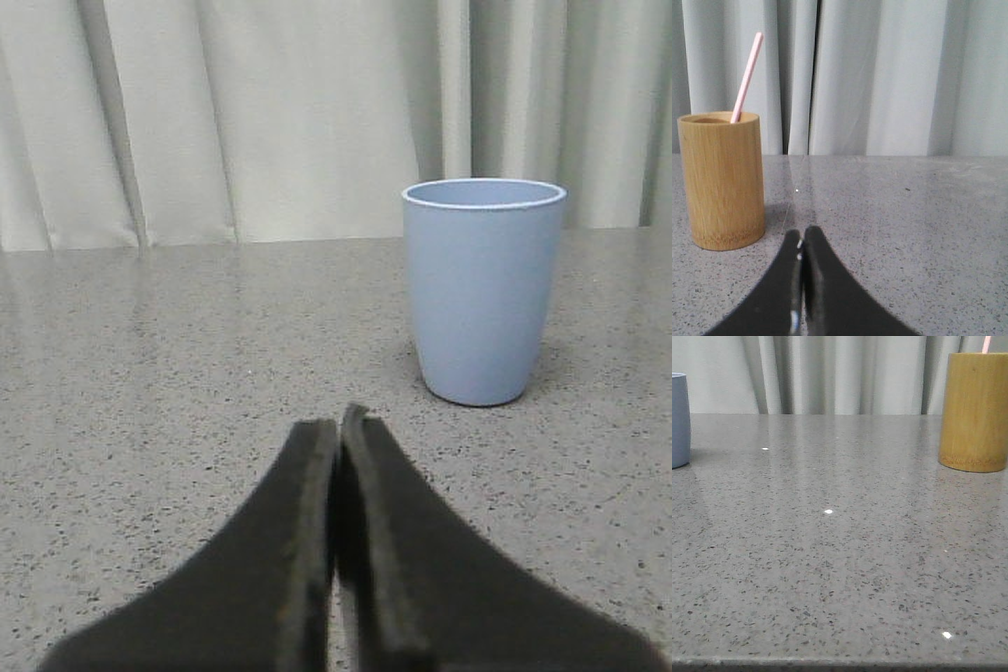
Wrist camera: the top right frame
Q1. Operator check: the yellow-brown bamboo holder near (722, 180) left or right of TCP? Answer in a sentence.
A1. Compared with the jaws, the yellow-brown bamboo holder near (722, 180) is off to the left.

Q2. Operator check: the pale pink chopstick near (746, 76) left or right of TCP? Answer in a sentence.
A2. Compared with the jaws, the pale pink chopstick near (746, 76) is off to the left.

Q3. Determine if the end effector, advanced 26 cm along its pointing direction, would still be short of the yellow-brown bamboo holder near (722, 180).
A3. No

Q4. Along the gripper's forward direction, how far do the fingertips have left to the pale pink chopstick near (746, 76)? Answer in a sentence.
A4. Ignoring sideways offset, the pale pink chopstick near (746, 76) is ahead of the fingertips along the approach axis by 29.7 cm.

